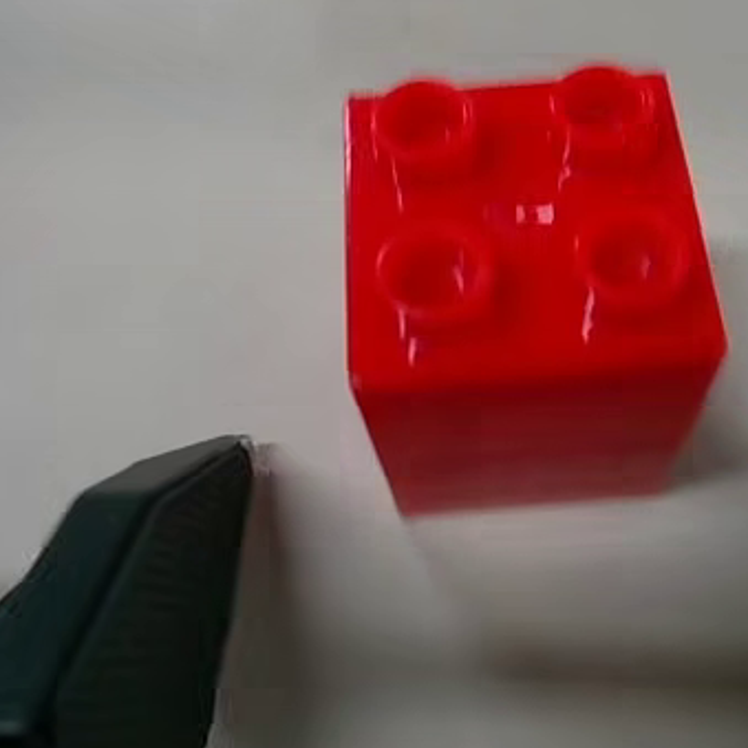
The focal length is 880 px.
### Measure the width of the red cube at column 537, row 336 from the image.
roughly 3.2 cm

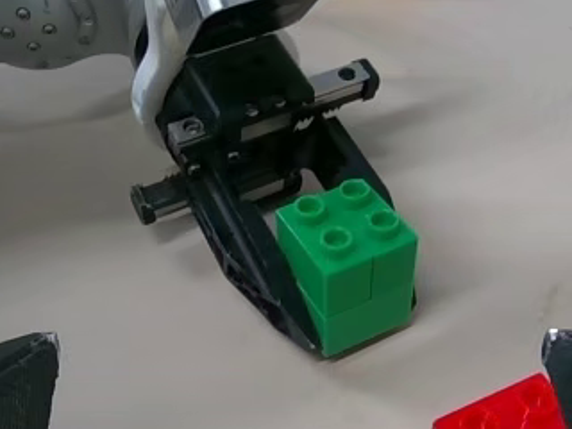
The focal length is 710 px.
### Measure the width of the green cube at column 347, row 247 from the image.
roughly 3.5 cm

